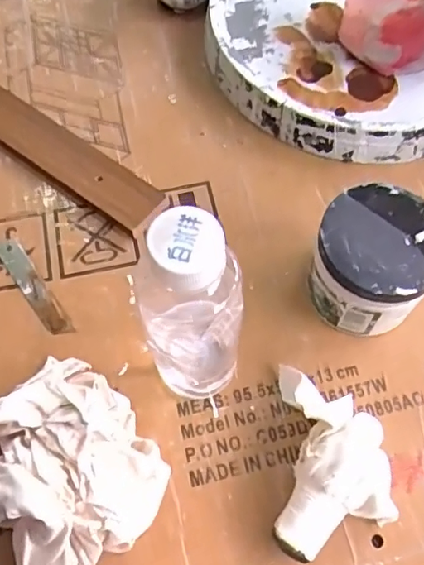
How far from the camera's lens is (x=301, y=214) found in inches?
16.55

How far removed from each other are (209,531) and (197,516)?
12 mm

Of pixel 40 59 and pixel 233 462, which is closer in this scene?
pixel 233 462

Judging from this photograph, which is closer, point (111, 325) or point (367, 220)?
point (367, 220)

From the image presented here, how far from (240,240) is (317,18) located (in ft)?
0.729

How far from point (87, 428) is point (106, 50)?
0.340m

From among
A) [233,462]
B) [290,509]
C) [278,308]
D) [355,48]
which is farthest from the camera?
[355,48]

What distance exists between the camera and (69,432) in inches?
12.63

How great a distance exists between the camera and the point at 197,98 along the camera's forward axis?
490 millimetres

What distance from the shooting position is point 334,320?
37.3cm

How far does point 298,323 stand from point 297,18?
0.925ft

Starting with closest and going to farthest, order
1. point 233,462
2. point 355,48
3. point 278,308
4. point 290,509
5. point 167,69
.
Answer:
point 290,509
point 233,462
point 278,308
point 355,48
point 167,69

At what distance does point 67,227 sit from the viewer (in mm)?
432

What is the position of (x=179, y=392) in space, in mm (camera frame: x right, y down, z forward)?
(-22, 76, 372)

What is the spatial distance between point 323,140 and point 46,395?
0.933ft

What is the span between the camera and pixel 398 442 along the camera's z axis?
1.164 ft

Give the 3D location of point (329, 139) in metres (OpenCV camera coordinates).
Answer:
(0.095, -0.116, 0.430)

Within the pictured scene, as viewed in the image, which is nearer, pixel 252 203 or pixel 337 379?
pixel 337 379

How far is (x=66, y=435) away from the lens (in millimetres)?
320

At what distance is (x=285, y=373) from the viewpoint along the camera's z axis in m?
0.369

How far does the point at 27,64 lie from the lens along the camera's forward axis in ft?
1.653

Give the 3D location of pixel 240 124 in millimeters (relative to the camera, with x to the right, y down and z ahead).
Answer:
(26, -139, 472)

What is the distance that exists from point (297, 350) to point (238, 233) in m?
0.105
